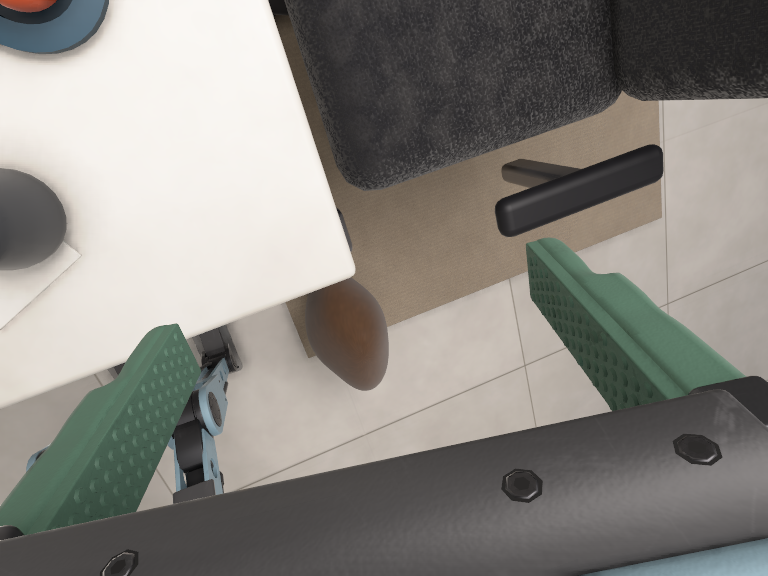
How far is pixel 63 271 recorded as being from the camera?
0.433 meters

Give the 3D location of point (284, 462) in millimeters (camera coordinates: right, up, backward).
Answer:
(-317, -555, -1511)

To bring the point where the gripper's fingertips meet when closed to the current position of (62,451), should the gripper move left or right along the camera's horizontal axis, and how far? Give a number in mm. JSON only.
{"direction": "left", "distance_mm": 61}

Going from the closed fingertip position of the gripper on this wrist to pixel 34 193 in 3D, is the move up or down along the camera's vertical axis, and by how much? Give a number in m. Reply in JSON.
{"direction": "up", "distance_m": 0.082}

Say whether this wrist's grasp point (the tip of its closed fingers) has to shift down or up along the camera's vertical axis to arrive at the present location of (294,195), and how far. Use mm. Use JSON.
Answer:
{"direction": "up", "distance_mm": 99}

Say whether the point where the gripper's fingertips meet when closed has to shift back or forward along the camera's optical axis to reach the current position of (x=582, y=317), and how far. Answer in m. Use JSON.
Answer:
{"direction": "back", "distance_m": 0.044}

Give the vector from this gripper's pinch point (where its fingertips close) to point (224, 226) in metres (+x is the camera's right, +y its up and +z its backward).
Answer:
(-0.146, 0.067, -0.310)

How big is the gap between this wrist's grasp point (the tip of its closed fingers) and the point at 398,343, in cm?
133.8

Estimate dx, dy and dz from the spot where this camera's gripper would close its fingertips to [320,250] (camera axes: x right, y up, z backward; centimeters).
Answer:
(-5.8, 4.6, -34.5)

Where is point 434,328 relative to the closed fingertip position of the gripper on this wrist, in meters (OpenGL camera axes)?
(0.168, -0.121, -1.345)

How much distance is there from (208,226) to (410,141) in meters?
0.389

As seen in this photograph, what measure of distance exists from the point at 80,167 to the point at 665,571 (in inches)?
19.11

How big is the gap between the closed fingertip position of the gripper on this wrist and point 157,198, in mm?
359

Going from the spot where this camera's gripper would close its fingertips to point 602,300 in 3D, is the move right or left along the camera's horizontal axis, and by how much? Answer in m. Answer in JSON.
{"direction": "right", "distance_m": 0.058}

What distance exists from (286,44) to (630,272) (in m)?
1.313

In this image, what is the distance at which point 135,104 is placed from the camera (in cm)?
40.7

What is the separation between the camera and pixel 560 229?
4.883 ft

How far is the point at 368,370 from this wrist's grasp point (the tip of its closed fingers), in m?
0.963

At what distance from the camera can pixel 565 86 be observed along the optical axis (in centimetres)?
77.9

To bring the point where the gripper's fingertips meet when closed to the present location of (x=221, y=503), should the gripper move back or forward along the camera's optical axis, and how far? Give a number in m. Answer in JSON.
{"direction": "back", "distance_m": 0.088}
